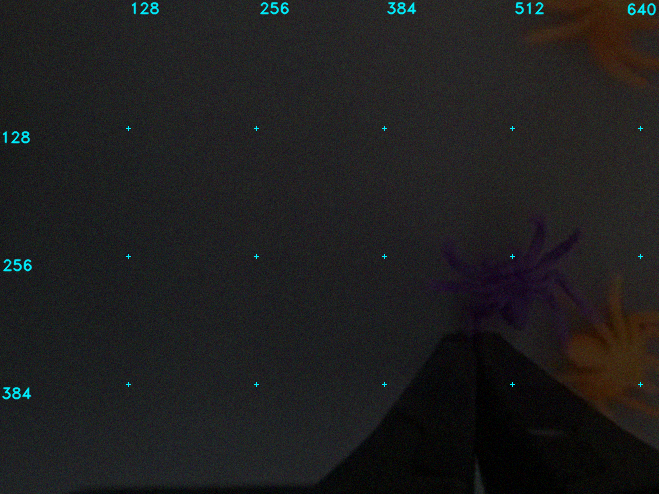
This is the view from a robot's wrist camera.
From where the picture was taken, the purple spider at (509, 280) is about 11.1 centimetres away.
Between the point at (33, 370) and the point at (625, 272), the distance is 11.3 centimetres.
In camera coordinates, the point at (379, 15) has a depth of 10.3 centimetres.
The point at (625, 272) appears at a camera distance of 11.3 centimetres.
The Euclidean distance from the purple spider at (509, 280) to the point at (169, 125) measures 6.7 centimetres.
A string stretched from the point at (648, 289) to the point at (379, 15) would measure 7.5 centimetres.
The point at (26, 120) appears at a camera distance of 10.6 centimetres.
